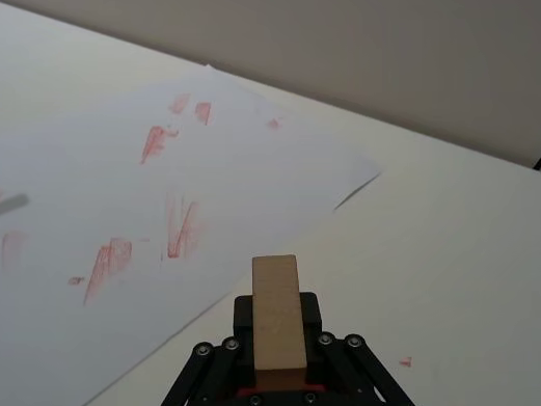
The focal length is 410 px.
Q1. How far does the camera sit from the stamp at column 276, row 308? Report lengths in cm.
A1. The depth is 14.9 centimetres.

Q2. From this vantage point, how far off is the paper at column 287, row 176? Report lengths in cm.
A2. 30.5 centimetres, roughly.

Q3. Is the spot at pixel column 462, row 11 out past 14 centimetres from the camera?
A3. Yes

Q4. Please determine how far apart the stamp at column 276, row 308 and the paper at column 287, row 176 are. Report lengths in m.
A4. They're about 0.167 metres apart.

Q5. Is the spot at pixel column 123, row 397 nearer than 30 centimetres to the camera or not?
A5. Yes

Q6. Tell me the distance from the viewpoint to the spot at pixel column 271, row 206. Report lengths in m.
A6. About 0.282 metres from the camera.

